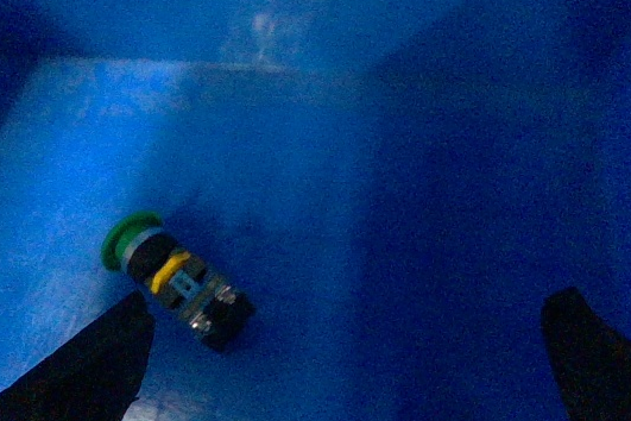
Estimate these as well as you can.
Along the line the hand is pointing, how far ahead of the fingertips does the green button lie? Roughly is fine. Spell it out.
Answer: ninety-four millimetres
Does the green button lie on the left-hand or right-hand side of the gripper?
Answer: left
